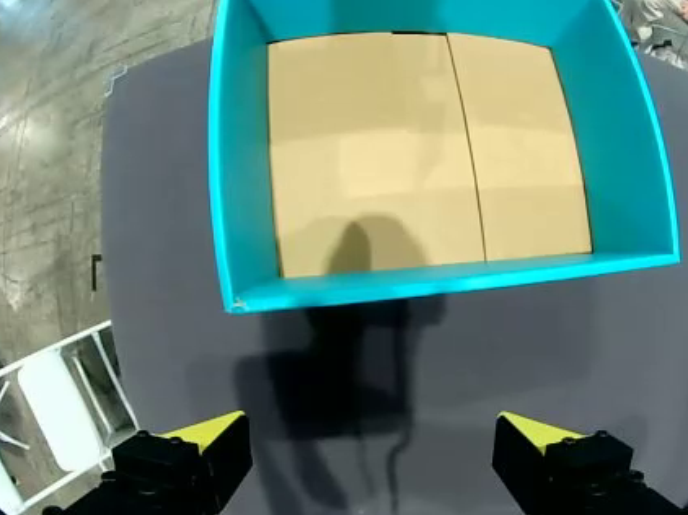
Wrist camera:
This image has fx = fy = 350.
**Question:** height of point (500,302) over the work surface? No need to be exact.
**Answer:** ~0 cm

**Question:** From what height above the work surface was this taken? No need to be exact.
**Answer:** ~35 cm

